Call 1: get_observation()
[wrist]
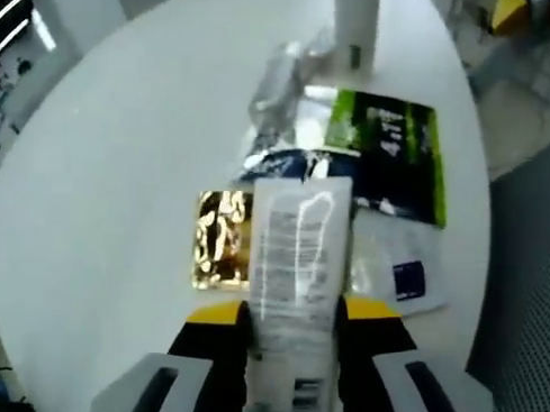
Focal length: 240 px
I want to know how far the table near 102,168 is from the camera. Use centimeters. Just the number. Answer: 21.0
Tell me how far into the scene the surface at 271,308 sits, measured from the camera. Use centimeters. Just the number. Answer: 10.8
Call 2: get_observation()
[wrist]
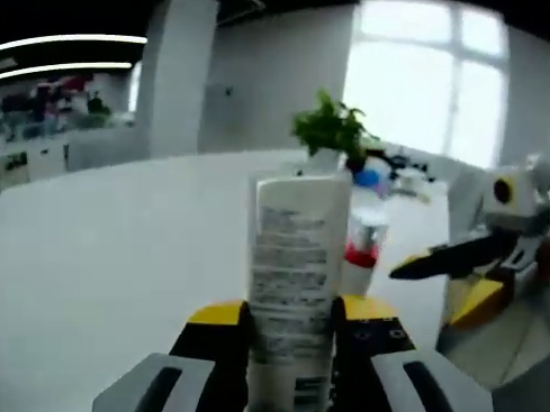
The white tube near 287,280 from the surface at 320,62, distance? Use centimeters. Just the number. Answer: 264.6
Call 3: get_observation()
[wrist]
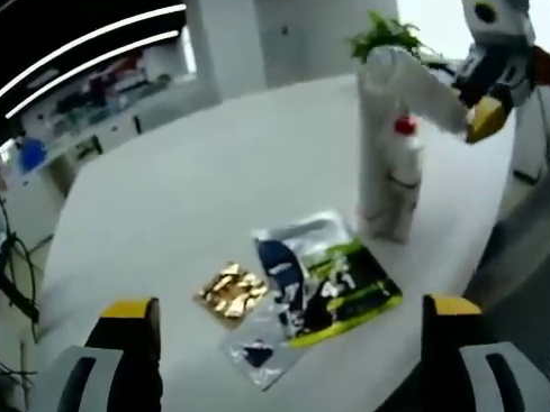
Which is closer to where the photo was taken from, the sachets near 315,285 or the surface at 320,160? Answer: sachets near 315,285
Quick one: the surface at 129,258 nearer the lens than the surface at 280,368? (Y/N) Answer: N
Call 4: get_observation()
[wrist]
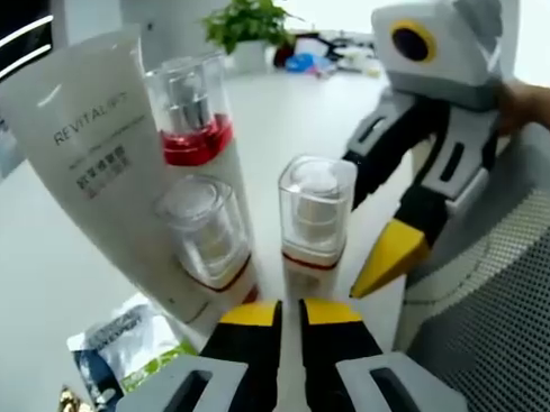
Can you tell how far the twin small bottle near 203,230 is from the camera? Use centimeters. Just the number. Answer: 8.2
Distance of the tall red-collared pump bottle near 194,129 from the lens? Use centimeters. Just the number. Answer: 10.3
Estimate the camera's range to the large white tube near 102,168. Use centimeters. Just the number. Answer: 6.5
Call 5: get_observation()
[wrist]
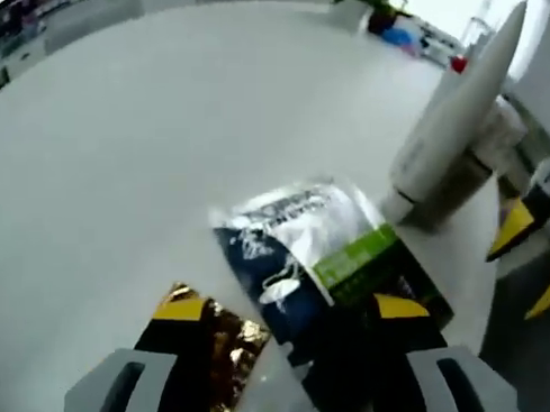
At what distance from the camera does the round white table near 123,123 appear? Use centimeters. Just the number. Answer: 20.4
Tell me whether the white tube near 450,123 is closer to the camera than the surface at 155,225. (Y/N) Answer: Y
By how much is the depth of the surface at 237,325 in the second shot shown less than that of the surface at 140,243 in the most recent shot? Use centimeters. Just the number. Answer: 5.3
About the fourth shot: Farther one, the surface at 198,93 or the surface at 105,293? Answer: surface at 105,293
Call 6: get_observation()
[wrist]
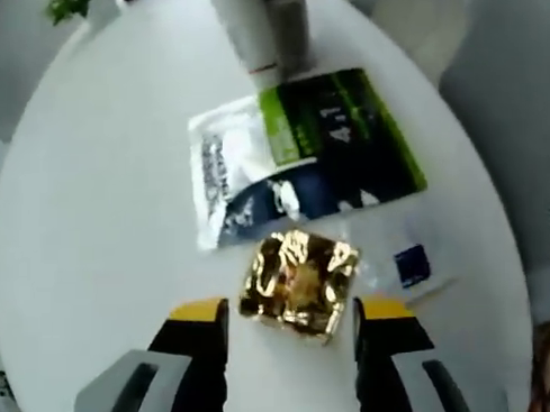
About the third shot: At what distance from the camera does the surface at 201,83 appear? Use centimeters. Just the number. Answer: 258.3
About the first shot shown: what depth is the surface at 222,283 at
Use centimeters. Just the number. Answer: 13.7
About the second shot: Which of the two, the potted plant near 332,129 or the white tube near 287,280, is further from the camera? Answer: potted plant
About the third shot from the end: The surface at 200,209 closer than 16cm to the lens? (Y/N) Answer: Y
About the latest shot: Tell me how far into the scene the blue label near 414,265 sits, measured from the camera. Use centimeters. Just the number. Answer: 12.6
